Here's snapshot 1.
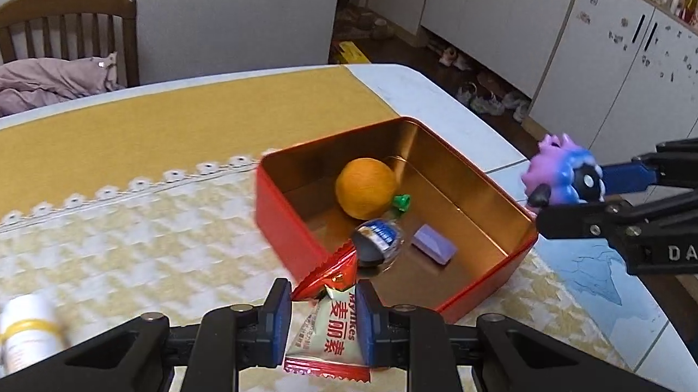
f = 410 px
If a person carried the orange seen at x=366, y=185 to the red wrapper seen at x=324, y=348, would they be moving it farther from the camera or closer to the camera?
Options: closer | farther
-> closer
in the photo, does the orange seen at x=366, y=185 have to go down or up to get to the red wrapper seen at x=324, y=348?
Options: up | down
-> down
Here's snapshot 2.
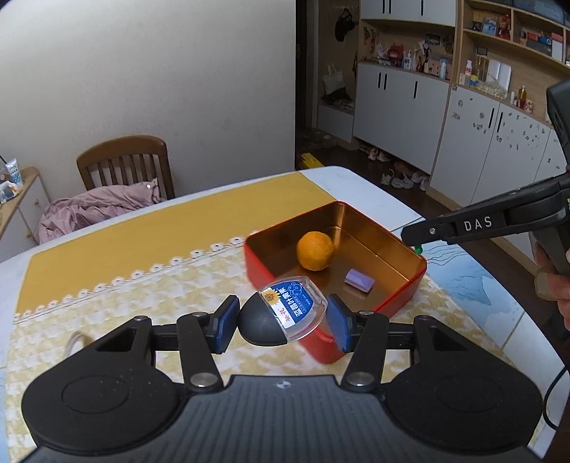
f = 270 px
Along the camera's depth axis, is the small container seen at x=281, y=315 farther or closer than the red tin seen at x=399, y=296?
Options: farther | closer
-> closer
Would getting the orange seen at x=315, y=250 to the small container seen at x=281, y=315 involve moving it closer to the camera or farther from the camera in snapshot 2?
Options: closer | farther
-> closer
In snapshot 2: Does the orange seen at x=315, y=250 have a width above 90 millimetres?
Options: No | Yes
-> No
